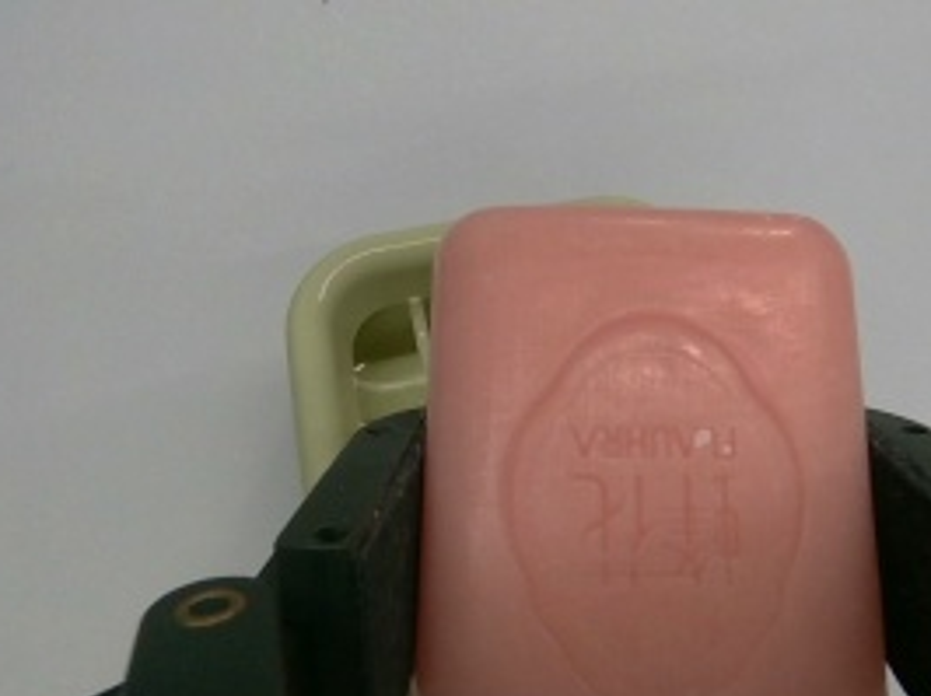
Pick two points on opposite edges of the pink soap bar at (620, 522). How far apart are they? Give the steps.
Real size ≈ 4.7 cm
Edge pixels: (425, 522), (869, 522)
Size in pixels = 869 - 425 = 444 px
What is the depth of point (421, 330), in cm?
16.2
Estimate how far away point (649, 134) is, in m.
0.21
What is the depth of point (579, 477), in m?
0.08
